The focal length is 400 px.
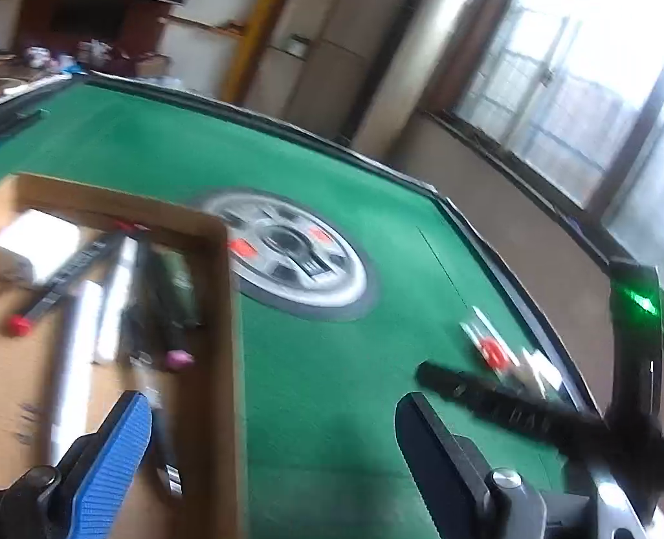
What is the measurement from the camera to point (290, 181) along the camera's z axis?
22.88 inches

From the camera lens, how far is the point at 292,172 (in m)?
0.62

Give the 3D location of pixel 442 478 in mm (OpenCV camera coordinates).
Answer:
(28, 48, 82)

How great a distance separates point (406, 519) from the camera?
223 mm

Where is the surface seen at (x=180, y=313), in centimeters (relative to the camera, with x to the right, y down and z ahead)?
(-10.3, 3.0, 25.6)

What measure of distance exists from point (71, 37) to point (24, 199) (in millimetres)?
2527

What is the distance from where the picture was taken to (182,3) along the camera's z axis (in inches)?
72.70

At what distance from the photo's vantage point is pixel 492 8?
1.88 m

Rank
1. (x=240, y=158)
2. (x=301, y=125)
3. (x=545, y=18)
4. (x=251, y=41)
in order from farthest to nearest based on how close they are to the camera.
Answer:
(x=301, y=125) → (x=251, y=41) → (x=545, y=18) → (x=240, y=158)

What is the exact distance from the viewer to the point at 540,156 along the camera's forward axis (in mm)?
1669

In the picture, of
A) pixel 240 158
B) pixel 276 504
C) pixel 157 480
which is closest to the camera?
pixel 157 480

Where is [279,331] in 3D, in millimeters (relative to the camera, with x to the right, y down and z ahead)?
(-41, 50, 314)

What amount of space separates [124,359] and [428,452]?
7.68 inches

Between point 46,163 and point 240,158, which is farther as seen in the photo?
point 240,158

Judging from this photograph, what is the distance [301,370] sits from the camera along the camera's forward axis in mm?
291

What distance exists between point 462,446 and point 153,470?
0.16 m

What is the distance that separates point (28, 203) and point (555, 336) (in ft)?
2.32

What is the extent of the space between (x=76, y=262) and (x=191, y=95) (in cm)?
60.6

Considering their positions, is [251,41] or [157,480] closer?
[157,480]

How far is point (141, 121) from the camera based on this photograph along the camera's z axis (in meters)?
0.54

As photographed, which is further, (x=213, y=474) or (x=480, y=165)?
(x=480, y=165)

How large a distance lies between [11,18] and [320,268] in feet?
9.56

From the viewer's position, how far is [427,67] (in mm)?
2050
